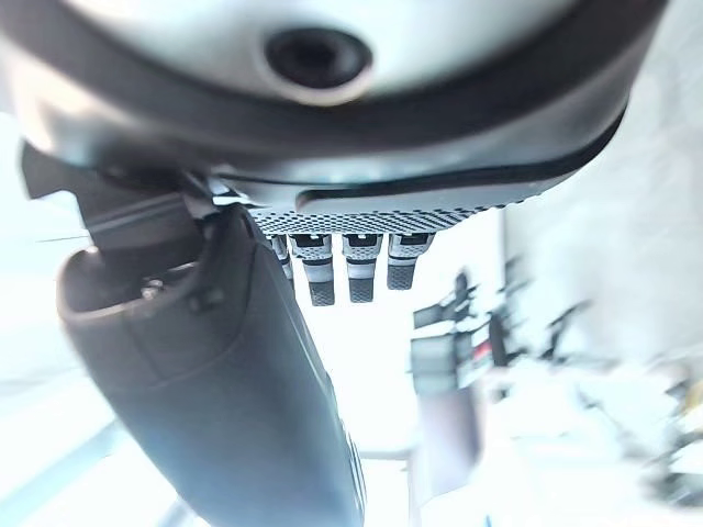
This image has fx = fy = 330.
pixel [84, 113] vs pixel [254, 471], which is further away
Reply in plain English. Pixel [254, 471] is deeper.
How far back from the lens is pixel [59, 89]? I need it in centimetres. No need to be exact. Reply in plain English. Estimated at 5 centimeters.
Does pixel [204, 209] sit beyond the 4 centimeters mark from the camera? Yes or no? yes
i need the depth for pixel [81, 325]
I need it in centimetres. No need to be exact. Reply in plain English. It's 6 centimeters away.
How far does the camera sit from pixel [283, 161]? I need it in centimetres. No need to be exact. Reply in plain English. Somewhere near 6 centimeters.
